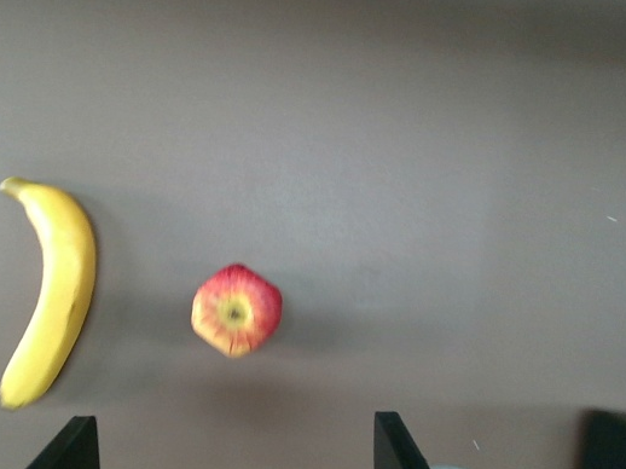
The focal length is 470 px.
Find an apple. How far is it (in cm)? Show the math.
Pixel: (236, 305)
Edge pixels: (202, 284), (269, 335)
Apparent span = √((269 - 202)² + (335 - 284)²) = 84 px
True span ≈ 6.3 cm
Depth = focal length · true span / apparent span = 470 · 6.3 / 84 = 35.2 cm
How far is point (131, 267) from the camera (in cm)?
40.2
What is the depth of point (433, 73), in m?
0.398
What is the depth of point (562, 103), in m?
0.396
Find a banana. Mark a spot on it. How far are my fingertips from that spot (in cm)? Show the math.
Where the fingertips would meet: at (239, 424), depth ≈ 16.4 cm
Banana: at (56, 216), depth ≈ 37.7 cm
Ahead = object depth - fingertip depth = 37.7 - 16.4 = 21.3 cm
Right of the fingertips ≈ -16.1 cm
Down from the fingertips ≈ -8.7 cm
Total distance = √(ahead² + right² + down²) = √(21.3² + (-16.1)² + (-8.7)²) = 28.1 cm
